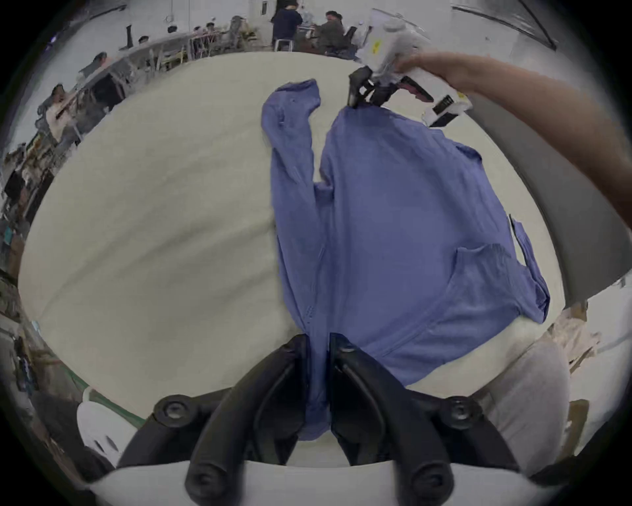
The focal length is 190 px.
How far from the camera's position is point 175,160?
0.21 meters

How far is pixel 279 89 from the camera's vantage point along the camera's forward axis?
0.29 metres

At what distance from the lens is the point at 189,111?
24.9cm

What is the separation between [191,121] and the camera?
23.2 centimetres

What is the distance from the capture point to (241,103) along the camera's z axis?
0.27 metres
